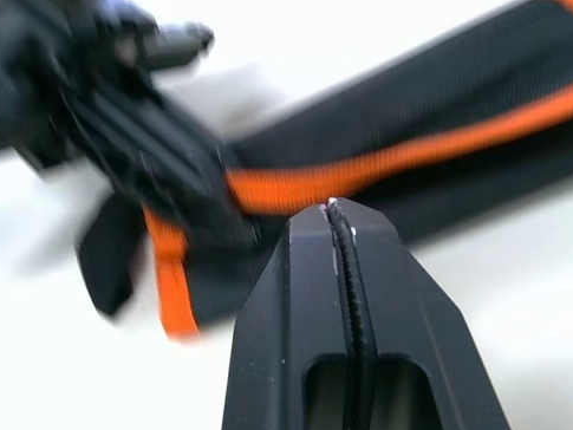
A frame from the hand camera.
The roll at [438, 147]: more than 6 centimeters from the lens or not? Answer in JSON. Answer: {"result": true}
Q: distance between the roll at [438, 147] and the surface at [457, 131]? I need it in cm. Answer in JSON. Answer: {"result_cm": 1.0}
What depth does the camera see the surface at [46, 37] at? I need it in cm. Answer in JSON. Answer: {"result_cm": 13.0}
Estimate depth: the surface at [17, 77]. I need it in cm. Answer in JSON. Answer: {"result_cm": 13.3}
